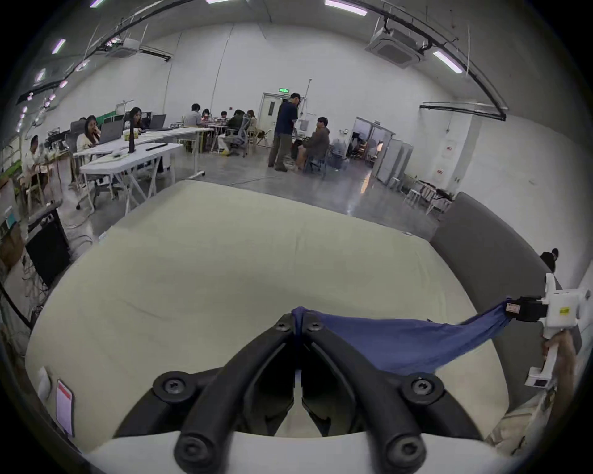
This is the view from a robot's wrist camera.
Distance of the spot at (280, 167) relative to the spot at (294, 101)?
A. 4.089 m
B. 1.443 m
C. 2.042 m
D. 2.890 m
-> B
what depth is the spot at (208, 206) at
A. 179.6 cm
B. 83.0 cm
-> B
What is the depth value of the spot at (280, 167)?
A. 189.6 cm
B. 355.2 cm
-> B
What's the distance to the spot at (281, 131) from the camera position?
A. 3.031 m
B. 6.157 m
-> A
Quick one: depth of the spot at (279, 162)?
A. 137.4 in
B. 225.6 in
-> A
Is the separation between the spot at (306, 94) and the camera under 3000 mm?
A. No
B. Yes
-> A
